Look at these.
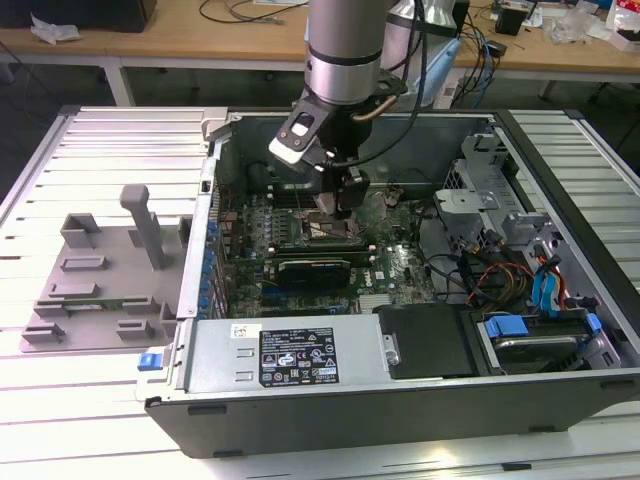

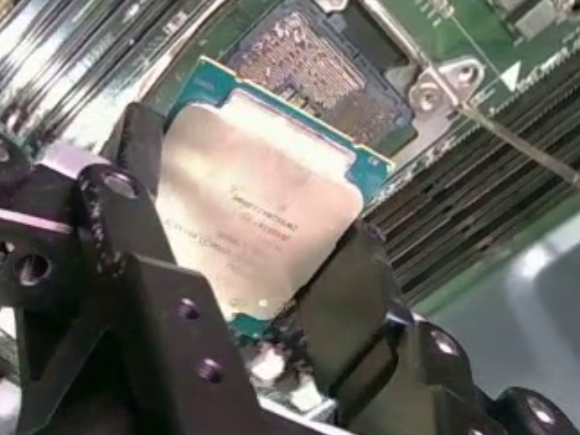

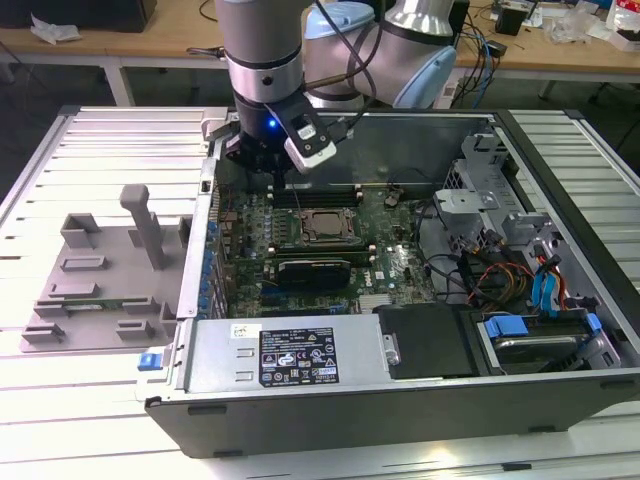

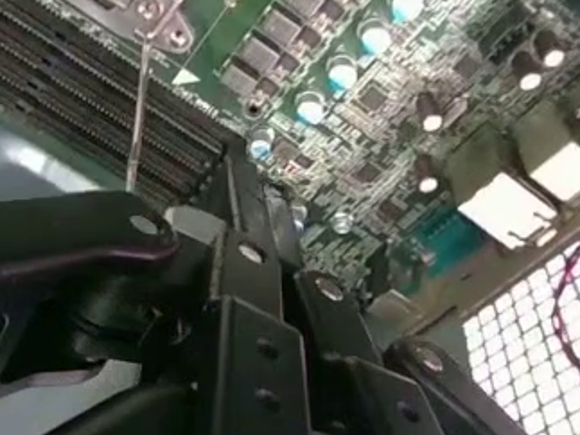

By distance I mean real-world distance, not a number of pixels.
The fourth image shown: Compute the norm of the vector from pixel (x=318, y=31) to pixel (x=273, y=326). Around 0.136 meters.
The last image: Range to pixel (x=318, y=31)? Around 0.214 meters.
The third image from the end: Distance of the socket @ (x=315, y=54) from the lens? Around 0.203 meters.
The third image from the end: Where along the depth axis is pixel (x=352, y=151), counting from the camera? Around 0.143 meters.
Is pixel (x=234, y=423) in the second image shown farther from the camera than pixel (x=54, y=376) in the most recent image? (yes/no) No.
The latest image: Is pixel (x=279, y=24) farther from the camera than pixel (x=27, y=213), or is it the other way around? Pixel (x=279, y=24).
